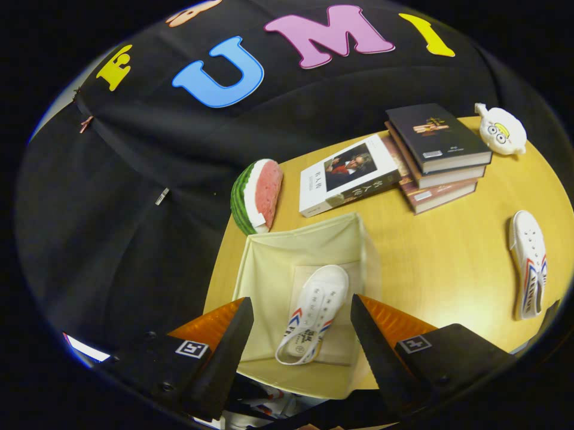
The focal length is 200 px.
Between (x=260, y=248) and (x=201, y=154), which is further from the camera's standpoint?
(x=201, y=154)

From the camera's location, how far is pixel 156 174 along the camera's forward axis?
0.842 m

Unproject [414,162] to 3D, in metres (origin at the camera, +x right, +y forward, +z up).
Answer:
(0.257, 0.328, 0.129)

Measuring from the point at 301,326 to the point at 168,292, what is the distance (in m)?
0.757

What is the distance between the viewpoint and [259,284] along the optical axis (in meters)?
0.340

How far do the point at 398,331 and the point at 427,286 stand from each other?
10.79 inches

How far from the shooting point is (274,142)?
0.761m

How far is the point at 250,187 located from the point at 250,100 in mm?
404

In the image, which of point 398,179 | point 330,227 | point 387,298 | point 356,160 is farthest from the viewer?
point 356,160

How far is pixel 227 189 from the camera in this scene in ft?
3.220

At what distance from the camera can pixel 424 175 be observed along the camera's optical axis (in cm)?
29.9

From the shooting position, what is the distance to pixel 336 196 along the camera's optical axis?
1.467 ft

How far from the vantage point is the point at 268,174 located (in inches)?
23.32

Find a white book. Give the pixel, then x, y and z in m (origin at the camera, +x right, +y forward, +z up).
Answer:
(347, 174), at (0.146, 0.451, 0.114)

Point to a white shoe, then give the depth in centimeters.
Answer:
(316,313), 33.5 centimeters

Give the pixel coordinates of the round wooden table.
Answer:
[446,262]

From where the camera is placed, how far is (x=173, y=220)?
2.966 feet

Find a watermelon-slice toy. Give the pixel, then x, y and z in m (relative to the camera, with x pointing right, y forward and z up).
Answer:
[258,195], at (-0.080, 0.543, 0.063)

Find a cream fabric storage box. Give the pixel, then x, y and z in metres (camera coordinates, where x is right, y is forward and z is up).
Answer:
[273,262], at (-0.029, 0.390, -0.111)

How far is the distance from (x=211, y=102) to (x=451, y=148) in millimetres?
787

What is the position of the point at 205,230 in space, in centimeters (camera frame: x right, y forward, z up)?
(-46.0, 103.4, -9.8)

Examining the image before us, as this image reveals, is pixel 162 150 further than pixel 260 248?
Yes
